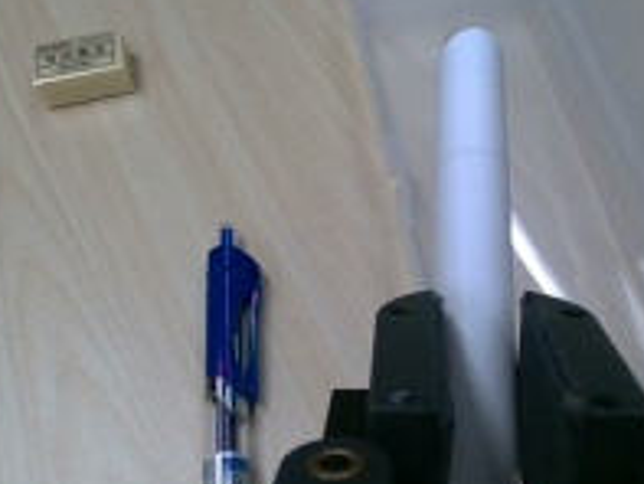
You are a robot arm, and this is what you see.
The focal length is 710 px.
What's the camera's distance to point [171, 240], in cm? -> Around 24 cm
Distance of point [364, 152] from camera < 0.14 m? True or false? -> False
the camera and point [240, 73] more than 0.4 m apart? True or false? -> False
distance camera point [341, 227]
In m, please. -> Around 0.23 m
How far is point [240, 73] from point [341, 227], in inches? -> Around 3 in
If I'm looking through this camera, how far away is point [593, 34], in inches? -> Around 10 in
